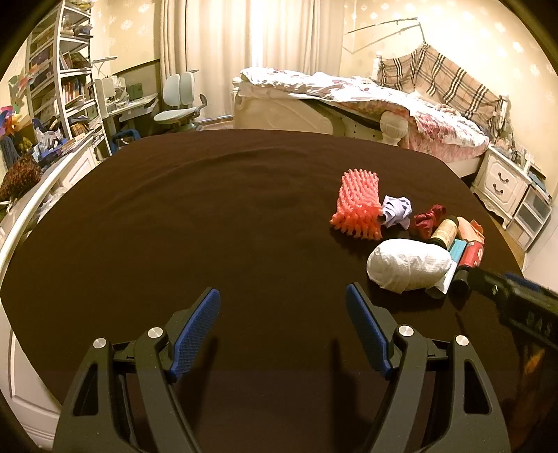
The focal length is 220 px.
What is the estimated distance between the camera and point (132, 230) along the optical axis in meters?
0.188

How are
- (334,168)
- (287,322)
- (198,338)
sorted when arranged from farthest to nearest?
(334,168)
(287,322)
(198,338)

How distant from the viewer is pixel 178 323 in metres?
0.079

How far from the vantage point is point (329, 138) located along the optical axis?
0.382 metres

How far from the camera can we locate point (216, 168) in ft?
0.914

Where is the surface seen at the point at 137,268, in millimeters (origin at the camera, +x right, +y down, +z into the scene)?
(-125, 29, 156)

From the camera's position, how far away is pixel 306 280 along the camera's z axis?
0.156 meters

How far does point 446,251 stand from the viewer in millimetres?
134

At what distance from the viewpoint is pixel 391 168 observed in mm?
301

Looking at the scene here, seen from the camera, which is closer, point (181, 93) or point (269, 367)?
point (269, 367)

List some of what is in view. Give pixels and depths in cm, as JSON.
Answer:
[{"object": "chair", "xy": [180, 112], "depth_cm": 172.2}, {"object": "white wad", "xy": [408, 267], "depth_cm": 12.9}]

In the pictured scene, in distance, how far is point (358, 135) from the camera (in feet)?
2.417

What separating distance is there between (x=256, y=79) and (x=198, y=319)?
1.699 metres

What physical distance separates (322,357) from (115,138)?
2044 mm

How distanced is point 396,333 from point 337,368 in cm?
6.0

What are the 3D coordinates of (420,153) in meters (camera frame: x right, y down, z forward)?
(0.304, -0.175, 0.367)

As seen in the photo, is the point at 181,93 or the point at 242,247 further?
the point at 181,93

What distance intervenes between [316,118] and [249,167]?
735 mm
